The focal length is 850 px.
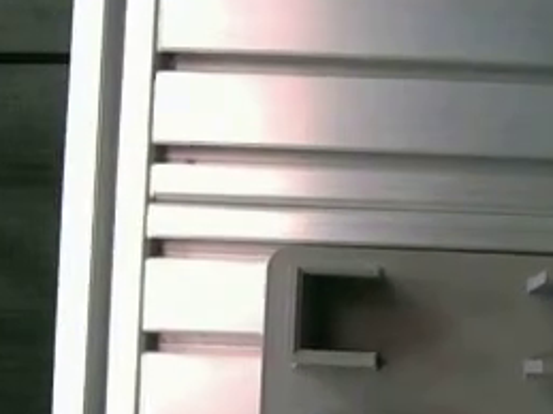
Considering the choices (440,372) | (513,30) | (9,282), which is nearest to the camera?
(440,372)

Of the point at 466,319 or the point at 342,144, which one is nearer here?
the point at 466,319

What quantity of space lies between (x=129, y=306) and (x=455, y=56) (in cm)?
17.4

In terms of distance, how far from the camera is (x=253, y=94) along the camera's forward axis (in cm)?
37.5

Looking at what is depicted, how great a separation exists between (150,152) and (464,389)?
0.167m

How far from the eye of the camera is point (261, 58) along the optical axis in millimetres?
379

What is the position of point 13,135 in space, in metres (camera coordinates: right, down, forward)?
(-0.378, -0.099, 1.320)

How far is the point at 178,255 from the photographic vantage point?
37.2 centimetres

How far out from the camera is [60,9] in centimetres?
134.2

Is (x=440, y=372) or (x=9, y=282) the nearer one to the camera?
(x=440, y=372)

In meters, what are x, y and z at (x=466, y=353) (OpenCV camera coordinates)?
(0.077, 0.059, 0.337)

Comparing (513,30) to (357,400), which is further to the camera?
(513,30)

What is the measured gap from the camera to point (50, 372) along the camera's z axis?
49.03 inches

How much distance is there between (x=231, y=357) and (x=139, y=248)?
6.0 cm

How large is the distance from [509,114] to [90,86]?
17.8cm

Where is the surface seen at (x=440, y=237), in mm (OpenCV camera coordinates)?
(69, 13, 354)

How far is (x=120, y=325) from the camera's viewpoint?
36.6cm

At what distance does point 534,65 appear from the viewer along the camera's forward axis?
1.183 ft

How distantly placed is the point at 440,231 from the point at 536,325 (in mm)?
56

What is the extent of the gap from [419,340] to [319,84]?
117mm

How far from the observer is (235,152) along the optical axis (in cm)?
37.4

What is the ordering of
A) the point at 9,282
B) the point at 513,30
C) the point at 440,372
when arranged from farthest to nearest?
1. the point at 9,282
2. the point at 513,30
3. the point at 440,372

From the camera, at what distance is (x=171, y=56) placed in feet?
1.266
